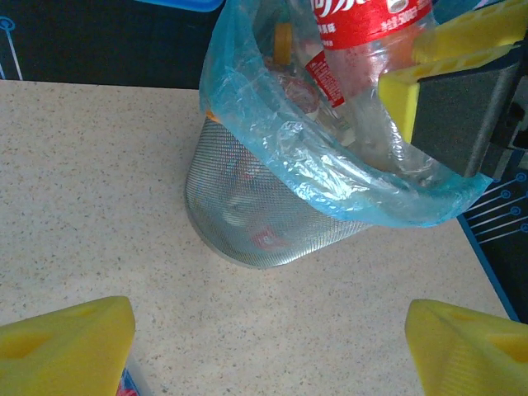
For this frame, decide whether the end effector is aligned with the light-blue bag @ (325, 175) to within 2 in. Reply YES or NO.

YES.

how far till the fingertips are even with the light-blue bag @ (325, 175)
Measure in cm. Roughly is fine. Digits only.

12

